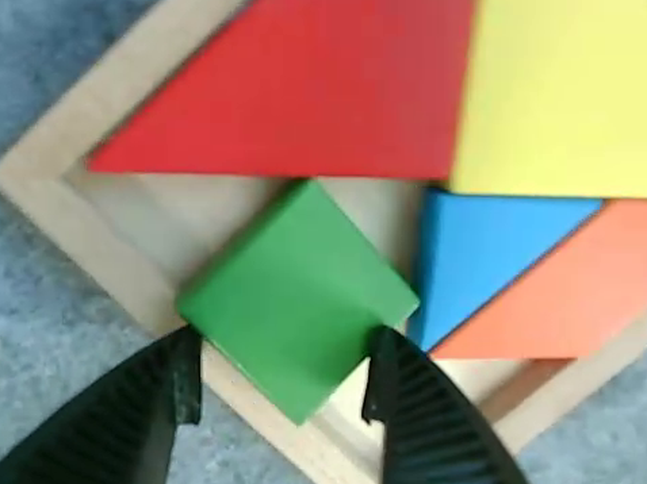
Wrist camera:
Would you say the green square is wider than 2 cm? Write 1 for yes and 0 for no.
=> 1
